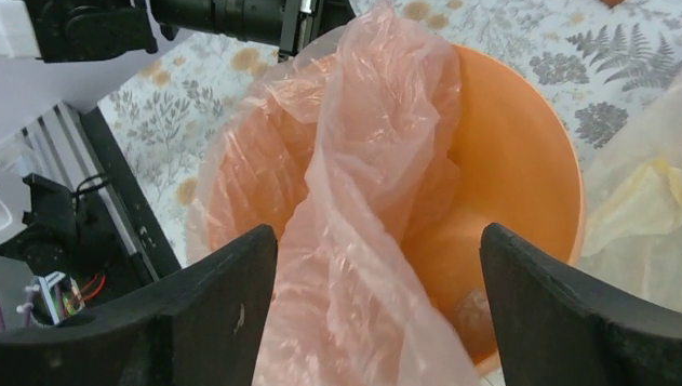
Let me know the depth of the spot at (368, 270). 21 centimetres
Please report the distance between the lens and the spot at (660, 28). 54 centimetres
Please report the distance between the lens and the spot at (152, 242). 63 centimetres
How far off is the spot at (588, 231) from whoever took this picture? 42 centimetres
